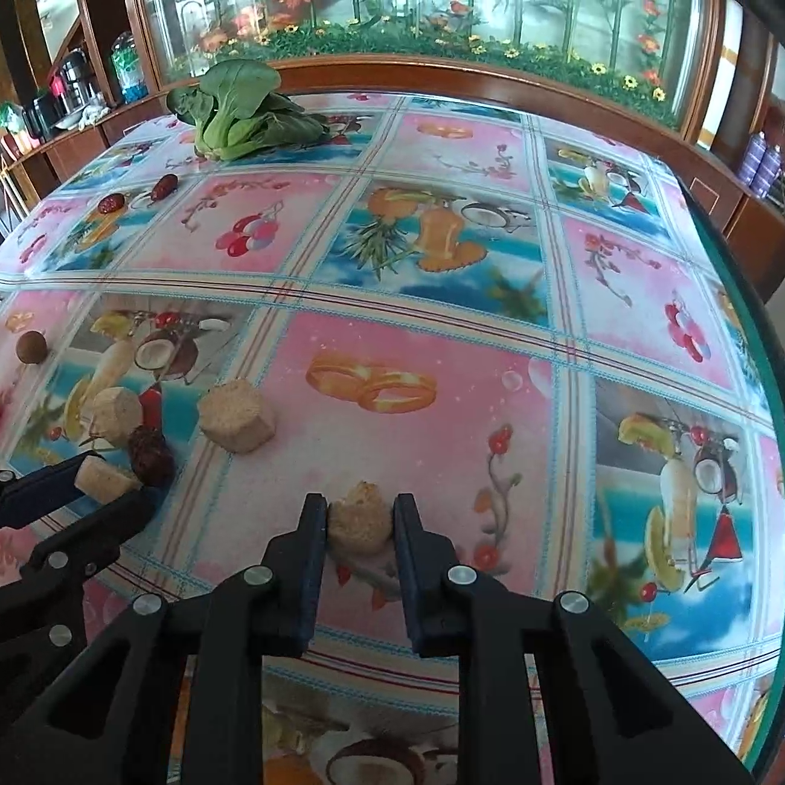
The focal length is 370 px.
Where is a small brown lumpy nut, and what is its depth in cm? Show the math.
Pixel: (237, 418)
Opposite edges: (214, 387), (256, 448)
Size in pixels = √((256 - 214)² + (448 - 387)²) = 74 px
Physical size ≈ 2.8 cm
Distance from the camera = focal length · physical size / size in pixels = 370 · 2.8 / 74 = 14.0 cm
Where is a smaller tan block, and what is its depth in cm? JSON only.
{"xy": [99, 480], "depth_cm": 11.2}
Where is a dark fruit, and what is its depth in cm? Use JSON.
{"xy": [113, 203], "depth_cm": 24.9}
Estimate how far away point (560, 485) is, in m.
0.128
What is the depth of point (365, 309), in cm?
17.2
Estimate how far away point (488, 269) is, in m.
0.184
